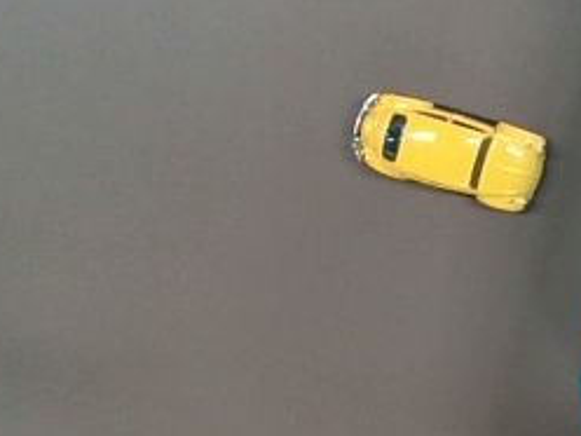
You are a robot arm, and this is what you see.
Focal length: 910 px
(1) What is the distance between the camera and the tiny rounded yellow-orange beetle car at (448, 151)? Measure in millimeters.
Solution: 500 mm
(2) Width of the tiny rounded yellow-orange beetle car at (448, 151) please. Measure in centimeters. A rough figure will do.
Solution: 4 cm
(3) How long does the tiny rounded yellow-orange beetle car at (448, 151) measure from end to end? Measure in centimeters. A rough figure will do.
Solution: 11 cm
